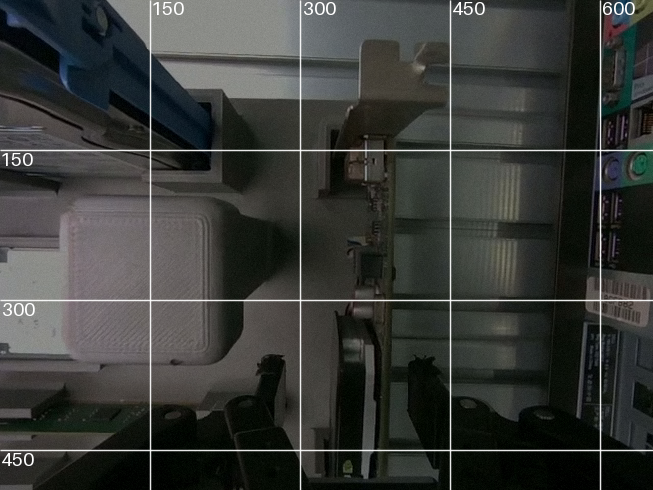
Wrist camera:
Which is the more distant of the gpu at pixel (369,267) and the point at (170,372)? point at (170,372)
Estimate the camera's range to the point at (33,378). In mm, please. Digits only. 204
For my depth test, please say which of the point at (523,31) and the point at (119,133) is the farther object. point at (523,31)
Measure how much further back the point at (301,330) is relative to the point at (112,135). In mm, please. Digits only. 97
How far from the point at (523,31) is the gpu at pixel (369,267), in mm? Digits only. 164
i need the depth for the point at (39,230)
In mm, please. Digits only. 202
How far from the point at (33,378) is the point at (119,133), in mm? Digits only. 164
